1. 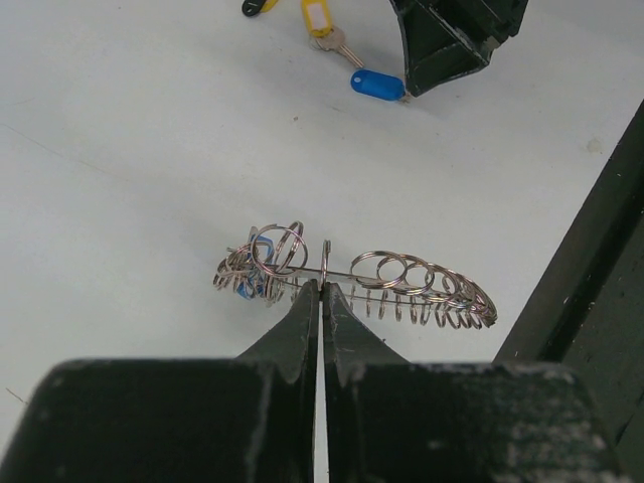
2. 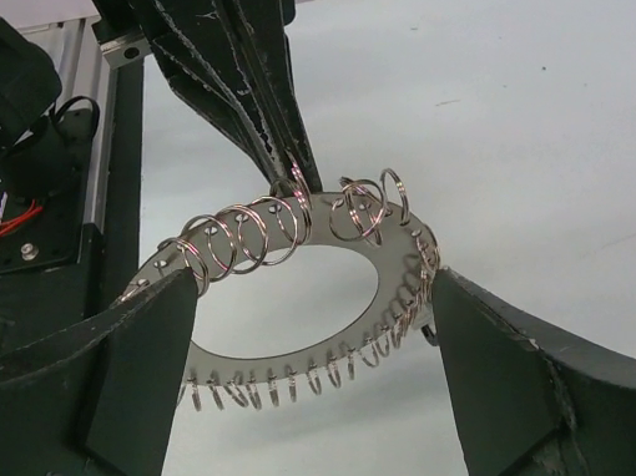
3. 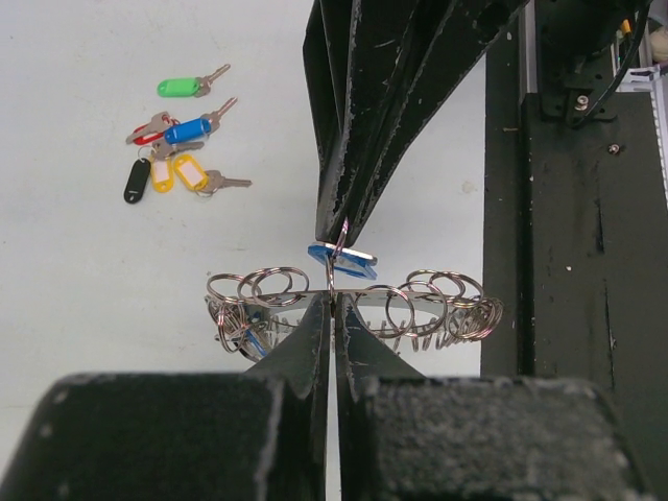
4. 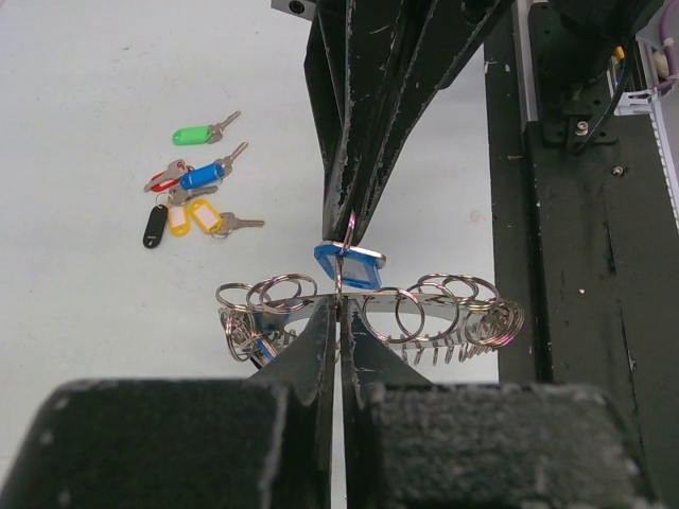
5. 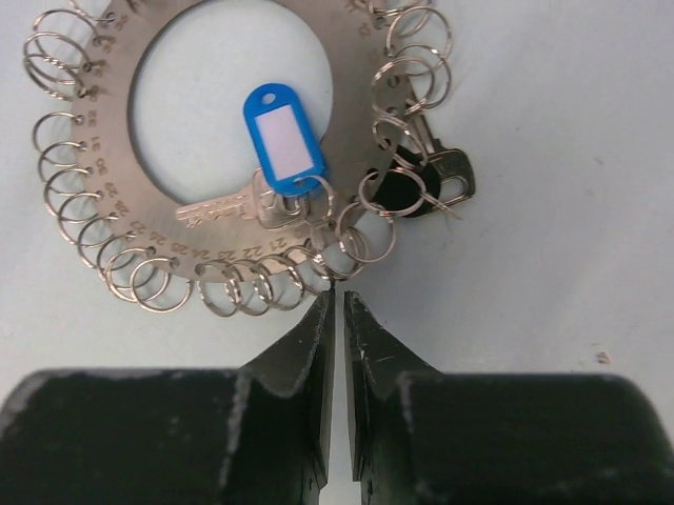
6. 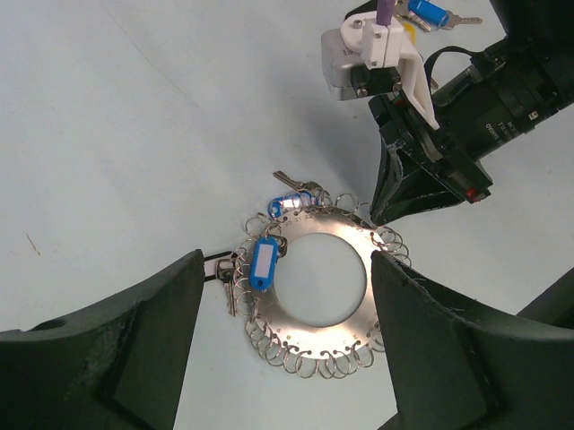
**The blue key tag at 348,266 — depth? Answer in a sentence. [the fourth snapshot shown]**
Along the camera's viewing axis, the blue key tag at 348,266 is 15.1 cm out.

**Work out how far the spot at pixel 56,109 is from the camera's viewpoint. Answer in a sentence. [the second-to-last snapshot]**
The distance between the camera and the spot at pixel 56,109 comes out to 17.7 cm.

